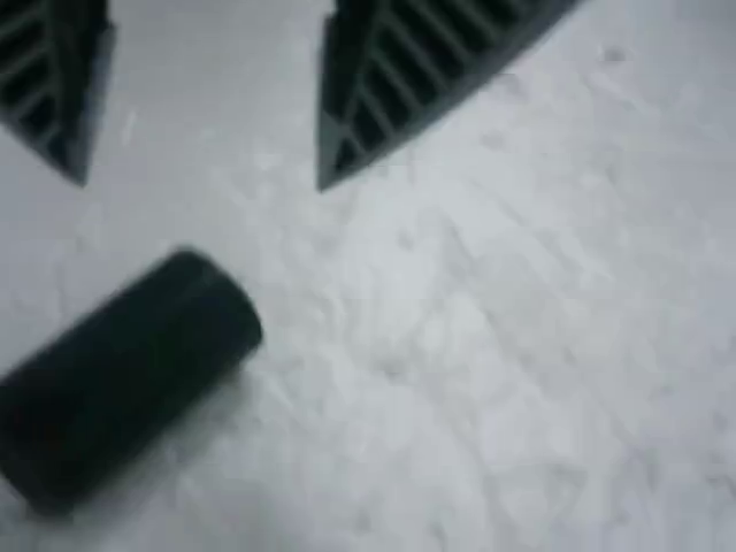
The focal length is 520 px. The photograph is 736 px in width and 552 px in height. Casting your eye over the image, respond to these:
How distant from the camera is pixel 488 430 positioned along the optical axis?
184 millimetres

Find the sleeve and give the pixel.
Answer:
[116, 380]

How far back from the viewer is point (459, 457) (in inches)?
7.24

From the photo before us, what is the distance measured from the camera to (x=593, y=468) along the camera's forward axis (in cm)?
18.9
